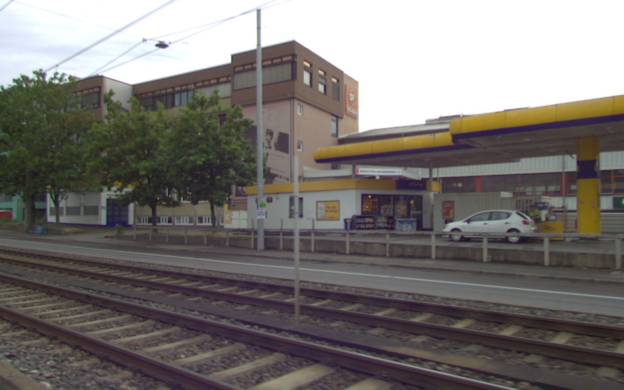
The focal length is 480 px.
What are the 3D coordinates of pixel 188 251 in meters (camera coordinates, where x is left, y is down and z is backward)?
(7.04, 3.15, -26.79)

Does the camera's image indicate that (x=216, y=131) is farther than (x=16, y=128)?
No

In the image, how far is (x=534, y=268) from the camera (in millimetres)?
16515

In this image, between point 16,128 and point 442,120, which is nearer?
point 16,128

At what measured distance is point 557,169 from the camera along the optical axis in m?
40.1

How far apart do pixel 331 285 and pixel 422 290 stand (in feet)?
7.68

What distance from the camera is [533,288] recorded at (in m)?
12.8

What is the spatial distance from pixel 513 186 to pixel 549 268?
27359 millimetres

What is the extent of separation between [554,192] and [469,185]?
673 cm

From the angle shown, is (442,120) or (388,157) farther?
(442,120)

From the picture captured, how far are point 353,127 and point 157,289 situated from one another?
4294 centimetres

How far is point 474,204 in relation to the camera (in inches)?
1118

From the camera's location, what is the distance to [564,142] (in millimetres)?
21739

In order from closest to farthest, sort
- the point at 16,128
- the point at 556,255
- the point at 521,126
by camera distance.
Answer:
the point at 556,255 → the point at 521,126 → the point at 16,128

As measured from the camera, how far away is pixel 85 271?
1515 centimetres

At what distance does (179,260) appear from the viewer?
2136cm

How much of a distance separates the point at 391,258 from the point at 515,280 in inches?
239

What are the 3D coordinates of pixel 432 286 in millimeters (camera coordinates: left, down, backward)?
(-3189, 2368, -12751)

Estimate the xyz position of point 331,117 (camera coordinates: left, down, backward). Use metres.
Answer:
(-1.87, -7.50, -47.99)

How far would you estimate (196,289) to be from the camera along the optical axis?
1127 centimetres

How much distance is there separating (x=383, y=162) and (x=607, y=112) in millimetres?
11755

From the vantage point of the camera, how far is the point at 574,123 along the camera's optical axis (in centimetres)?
1806

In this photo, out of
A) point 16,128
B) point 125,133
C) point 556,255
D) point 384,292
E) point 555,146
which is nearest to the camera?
point 384,292
